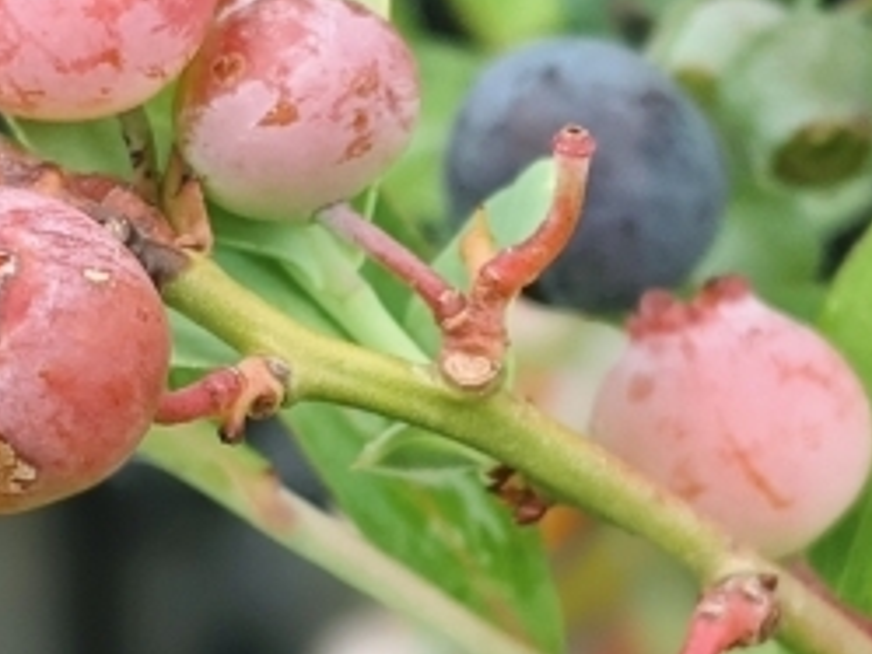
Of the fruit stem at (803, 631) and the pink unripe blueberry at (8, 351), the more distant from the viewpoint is the fruit stem.
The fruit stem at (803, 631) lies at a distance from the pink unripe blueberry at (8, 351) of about 3.8 centimetres.
